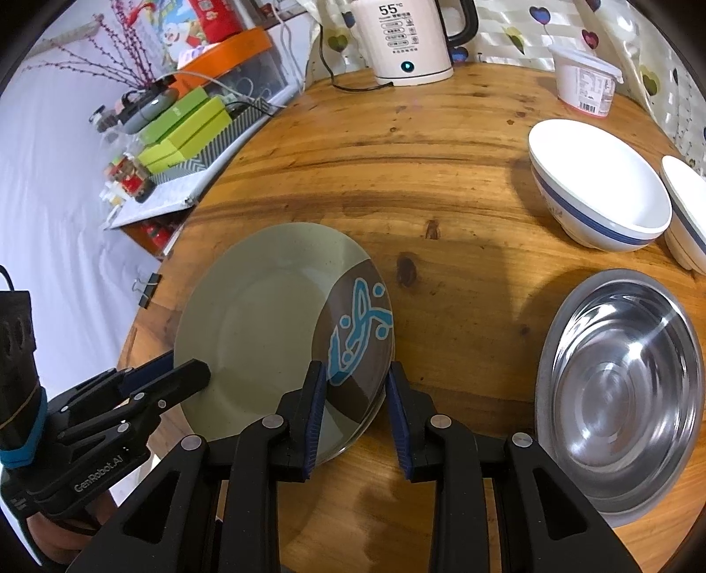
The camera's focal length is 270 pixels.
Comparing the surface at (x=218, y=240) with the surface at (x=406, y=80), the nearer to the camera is the surface at (x=218, y=240).
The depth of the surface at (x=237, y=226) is 27.3 cm.
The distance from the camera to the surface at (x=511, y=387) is 12.4 cm.
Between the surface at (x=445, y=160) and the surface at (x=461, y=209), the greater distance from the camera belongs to the surface at (x=445, y=160).
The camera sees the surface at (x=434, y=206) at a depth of 19.7 cm.
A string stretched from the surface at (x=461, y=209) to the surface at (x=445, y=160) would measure 6.8 cm.
